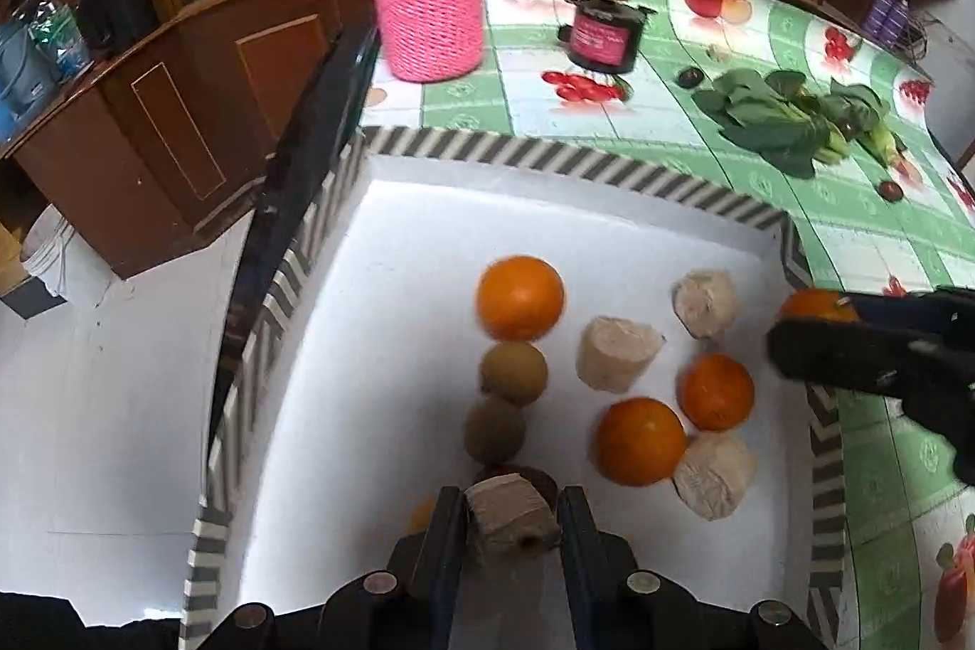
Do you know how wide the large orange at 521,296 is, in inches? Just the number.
1.3
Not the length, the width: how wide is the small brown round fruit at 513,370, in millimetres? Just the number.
25
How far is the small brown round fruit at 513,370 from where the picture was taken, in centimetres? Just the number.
15.5
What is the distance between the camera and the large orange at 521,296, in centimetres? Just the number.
15.6
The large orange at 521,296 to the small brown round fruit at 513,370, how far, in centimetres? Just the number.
2.7
